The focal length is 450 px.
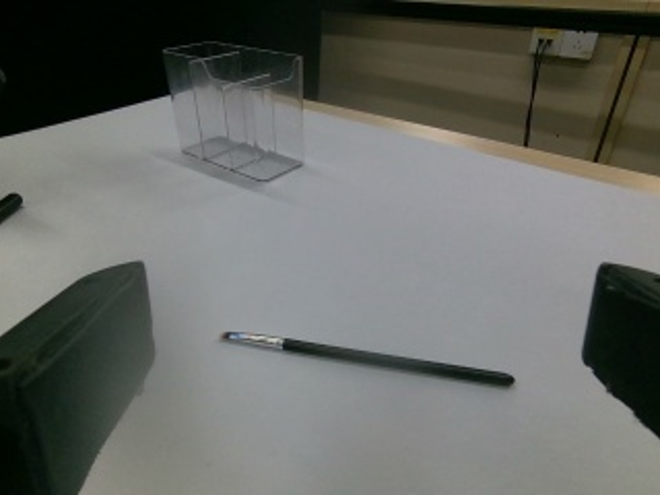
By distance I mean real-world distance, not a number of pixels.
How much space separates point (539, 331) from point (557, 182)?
8.31 inches

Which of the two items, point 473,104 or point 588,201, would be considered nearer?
point 588,201

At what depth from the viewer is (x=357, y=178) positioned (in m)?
0.42

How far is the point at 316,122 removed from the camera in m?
0.55

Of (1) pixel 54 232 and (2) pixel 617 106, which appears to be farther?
(2) pixel 617 106

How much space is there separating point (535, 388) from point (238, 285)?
0.582 feet

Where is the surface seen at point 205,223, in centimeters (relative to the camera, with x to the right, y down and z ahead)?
(-9.7, -1.9, 34.8)

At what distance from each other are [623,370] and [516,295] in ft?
0.67

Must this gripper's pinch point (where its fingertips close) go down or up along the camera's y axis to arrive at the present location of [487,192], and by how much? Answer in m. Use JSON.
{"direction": "up", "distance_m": 0.056}

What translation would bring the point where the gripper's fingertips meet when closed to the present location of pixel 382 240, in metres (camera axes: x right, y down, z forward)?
(0.030, -0.014, 0.216)

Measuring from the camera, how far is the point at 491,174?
1.389 ft

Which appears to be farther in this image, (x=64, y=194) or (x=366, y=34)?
(x=366, y=34)

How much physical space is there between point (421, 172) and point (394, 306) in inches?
7.79

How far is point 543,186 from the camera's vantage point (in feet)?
1.31

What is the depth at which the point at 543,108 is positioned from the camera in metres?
1.40

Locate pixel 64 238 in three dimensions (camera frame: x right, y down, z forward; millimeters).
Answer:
(-197, -7, 329)

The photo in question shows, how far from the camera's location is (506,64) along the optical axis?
4.579 feet

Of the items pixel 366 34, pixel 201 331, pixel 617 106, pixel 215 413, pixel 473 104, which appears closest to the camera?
pixel 215 413

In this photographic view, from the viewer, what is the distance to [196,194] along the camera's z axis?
1.279 ft

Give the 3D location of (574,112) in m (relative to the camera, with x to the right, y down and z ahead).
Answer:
(0.742, -0.411, 1.359)

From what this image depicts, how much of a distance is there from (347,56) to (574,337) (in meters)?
1.64

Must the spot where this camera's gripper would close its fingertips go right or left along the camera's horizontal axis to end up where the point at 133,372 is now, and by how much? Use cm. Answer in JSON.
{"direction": "left", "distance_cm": 4.4}

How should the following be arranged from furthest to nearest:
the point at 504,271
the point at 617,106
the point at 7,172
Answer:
the point at 617,106 → the point at 7,172 → the point at 504,271

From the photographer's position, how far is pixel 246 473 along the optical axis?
18.2 centimetres

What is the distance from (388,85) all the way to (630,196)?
1.38 m

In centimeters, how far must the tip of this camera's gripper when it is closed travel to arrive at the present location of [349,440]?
11.1

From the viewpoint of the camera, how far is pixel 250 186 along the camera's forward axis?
0.40 m
